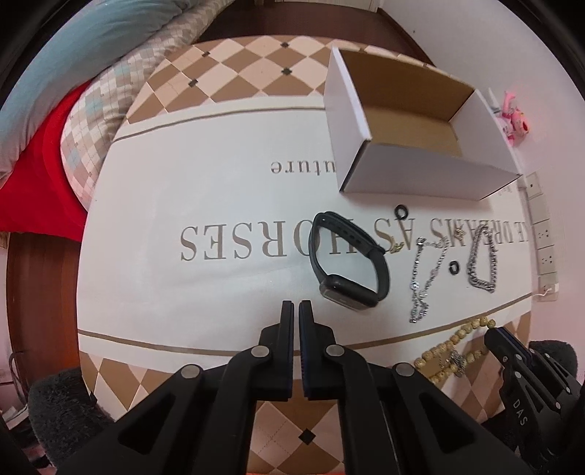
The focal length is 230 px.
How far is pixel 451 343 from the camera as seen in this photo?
15.8 cm

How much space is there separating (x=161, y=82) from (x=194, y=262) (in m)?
0.28

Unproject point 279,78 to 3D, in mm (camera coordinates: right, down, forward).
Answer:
(-18, -202, 211)

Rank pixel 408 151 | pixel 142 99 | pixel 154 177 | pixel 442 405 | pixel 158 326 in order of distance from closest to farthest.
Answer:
1. pixel 442 405
2. pixel 408 151
3. pixel 158 326
4. pixel 154 177
5. pixel 142 99

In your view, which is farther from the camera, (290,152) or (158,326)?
(290,152)

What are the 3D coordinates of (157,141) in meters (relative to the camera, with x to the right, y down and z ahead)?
(-0.148, -0.115, 0.190)

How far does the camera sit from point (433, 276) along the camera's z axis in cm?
17.1

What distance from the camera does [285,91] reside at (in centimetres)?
20.7

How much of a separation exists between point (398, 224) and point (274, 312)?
12.7cm

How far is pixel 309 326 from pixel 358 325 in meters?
0.08

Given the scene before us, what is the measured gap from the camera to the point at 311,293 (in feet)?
0.54

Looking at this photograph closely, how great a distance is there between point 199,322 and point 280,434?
0.388 feet

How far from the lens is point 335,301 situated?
16.2 cm

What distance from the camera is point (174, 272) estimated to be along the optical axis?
165 millimetres

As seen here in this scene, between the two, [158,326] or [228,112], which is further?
[228,112]

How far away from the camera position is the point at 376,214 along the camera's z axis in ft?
0.59

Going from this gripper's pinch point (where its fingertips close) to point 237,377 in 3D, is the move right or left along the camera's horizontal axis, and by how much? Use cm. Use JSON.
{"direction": "left", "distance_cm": 1.7}

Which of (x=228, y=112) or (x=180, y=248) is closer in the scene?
(x=180, y=248)

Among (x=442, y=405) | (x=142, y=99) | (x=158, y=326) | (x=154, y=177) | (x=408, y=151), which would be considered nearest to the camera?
(x=442, y=405)

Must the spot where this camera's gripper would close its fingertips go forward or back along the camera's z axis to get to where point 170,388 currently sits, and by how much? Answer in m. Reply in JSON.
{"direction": "back", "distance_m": 0.080}

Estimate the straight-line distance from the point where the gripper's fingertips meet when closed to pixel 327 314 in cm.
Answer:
4.4

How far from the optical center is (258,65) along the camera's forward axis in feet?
0.71

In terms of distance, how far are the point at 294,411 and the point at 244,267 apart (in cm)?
12.5

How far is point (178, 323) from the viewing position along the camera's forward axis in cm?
15.7

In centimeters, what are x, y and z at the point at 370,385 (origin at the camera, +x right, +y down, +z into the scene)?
(2.3, 4.2, 5.6)

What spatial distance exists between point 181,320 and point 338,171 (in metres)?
0.18

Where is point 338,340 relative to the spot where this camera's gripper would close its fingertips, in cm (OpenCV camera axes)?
(3.4, 3.6, 2.9)
